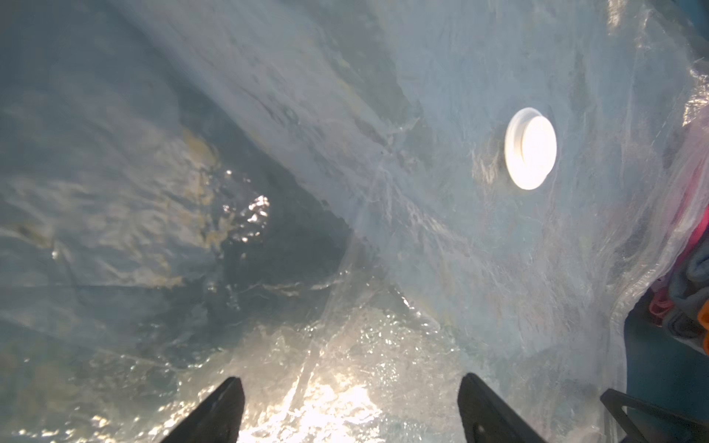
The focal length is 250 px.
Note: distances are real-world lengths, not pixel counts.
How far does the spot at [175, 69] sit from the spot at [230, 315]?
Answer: 9.5 cm
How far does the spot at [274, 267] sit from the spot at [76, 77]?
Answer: 9.2 cm
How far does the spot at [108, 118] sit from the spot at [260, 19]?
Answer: 6.8 cm
